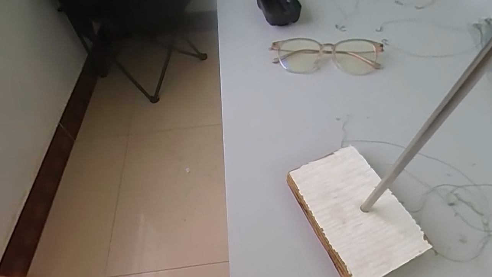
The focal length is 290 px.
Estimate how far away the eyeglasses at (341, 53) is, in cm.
34.9
